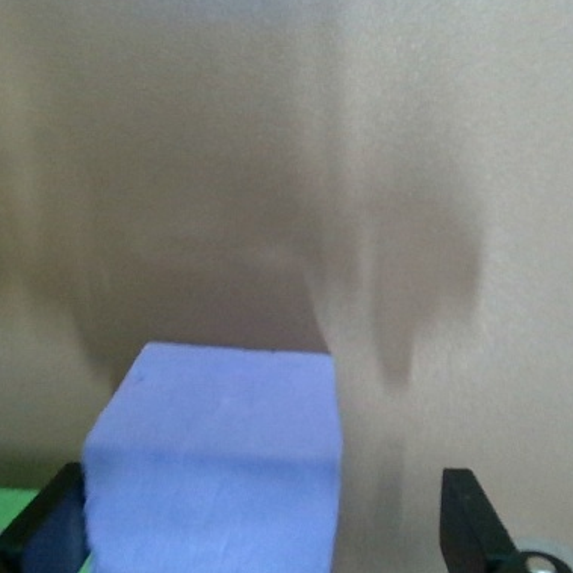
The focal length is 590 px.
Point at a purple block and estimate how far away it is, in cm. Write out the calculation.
Pixel: (215, 489)
Endpoints: (85, 488), (339, 488)
Size in pixels = 339 − 85 = 254 px
Actual size ≈ 5.6 cm
Depth = focal length × actual size / size in pixels = 590 × 5.6 / 254 = 13.0 cm
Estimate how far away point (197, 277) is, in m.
0.179
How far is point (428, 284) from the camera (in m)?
0.177
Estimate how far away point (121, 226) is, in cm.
17.5
